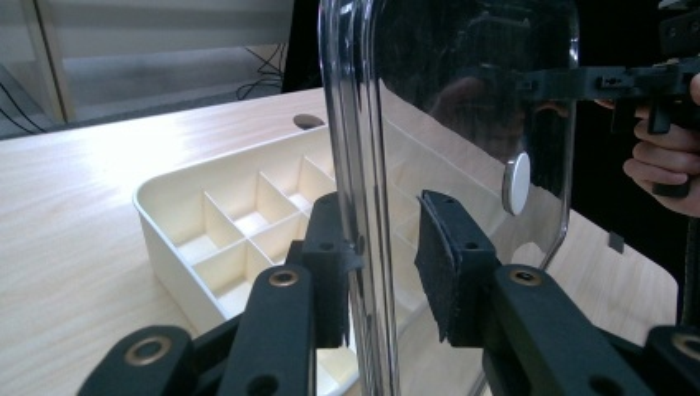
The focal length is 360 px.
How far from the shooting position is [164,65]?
5.624 feet

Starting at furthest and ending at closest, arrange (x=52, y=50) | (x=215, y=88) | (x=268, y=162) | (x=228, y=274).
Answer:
(x=215, y=88) > (x=52, y=50) > (x=268, y=162) > (x=228, y=274)

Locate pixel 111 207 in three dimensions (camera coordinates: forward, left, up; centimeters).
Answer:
(32.3, 21.7, -0.8)

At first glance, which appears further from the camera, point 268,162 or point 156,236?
point 268,162

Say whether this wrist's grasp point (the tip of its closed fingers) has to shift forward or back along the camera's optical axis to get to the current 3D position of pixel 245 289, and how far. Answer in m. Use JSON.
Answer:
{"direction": "forward", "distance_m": 0.182}

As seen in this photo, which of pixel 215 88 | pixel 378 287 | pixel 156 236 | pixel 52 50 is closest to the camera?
pixel 378 287

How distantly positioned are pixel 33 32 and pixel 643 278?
163.7 centimetres

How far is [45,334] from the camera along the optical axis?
23.4 cm

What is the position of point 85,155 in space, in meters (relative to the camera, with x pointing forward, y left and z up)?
(0.360, 0.268, 0.043)

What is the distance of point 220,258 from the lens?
26.5 centimetres

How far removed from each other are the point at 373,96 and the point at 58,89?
1597mm

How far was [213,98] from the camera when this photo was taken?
5.881ft

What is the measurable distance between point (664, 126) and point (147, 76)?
1.865 m

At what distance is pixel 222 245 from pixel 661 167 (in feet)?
1.249

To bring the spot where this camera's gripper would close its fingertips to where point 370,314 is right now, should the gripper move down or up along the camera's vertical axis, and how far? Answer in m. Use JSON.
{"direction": "down", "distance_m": 0.020}

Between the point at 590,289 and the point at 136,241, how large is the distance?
0.495 meters

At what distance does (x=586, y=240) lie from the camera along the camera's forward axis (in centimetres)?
51.2

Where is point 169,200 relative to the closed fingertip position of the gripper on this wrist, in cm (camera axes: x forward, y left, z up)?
(16.6, 15.1, 0.6)

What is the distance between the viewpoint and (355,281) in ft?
0.276

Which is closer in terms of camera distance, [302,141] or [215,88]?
[302,141]

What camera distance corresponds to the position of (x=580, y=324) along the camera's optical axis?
5.5cm

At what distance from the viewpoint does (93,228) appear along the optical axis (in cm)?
30.1

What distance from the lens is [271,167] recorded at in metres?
0.351

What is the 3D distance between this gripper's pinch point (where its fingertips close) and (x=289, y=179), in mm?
276

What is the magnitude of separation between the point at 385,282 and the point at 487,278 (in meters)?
0.024

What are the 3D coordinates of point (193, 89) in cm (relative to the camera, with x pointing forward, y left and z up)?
(173.3, 75.9, 52.7)

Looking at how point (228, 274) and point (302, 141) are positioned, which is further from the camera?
point (302, 141)
